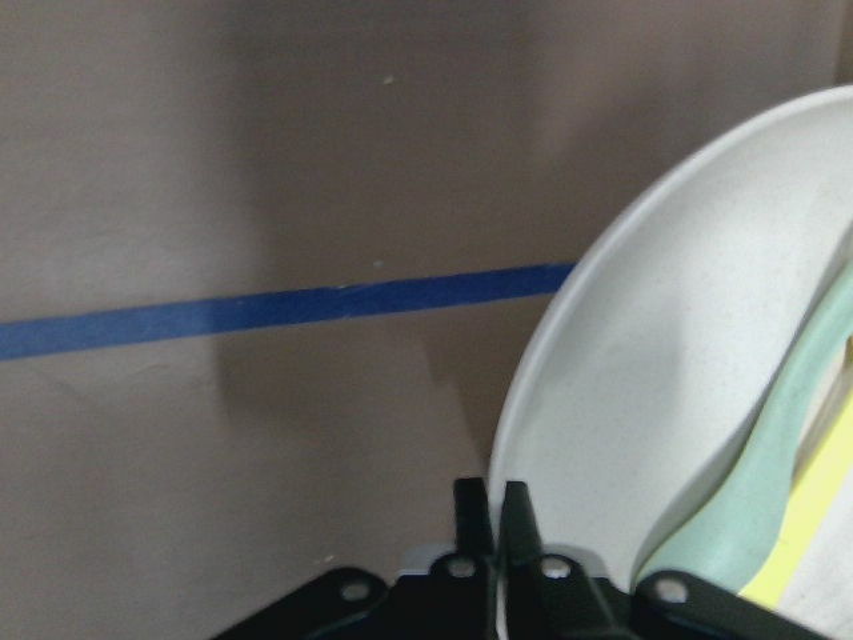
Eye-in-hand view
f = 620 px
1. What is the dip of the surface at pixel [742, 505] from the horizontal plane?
13°.
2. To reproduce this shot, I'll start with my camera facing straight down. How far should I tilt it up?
20°.
